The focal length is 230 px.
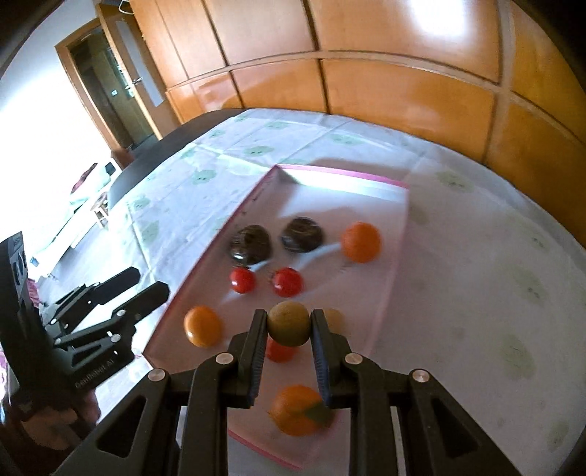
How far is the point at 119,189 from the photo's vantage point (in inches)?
21.26

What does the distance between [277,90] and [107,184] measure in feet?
5.91

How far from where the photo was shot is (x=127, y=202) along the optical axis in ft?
1.48

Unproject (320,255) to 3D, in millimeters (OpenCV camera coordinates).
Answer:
(33, 0, 231)

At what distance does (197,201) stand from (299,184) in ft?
0.58

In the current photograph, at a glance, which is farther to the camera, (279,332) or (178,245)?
(178,245)

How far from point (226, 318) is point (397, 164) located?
1.035 feet

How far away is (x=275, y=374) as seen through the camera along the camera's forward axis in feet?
0.57

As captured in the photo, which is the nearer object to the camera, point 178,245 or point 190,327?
point 190,327

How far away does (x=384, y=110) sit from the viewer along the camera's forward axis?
0.35 m

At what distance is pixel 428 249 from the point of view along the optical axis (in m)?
0.21

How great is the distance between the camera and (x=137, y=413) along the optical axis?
0.153 feet

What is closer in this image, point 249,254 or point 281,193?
point 249,254

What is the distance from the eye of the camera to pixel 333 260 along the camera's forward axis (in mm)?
224

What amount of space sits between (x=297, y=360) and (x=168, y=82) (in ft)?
4.69

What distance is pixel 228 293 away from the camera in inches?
9.03

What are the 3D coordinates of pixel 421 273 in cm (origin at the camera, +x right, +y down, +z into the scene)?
(13.3, 1.8, 19.8)
